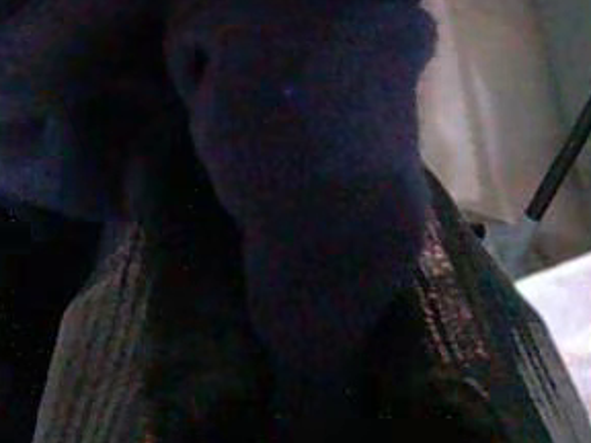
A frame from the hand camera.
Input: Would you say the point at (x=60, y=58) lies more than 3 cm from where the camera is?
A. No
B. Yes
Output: B
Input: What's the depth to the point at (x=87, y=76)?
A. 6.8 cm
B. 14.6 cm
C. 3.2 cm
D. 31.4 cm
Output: A
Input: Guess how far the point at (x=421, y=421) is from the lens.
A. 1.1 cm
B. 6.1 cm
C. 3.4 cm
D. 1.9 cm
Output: B
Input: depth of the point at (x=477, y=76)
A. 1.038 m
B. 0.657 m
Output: A
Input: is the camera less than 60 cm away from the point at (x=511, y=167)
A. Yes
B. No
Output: B
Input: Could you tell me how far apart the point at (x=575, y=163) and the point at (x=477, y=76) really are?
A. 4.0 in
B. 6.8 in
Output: B
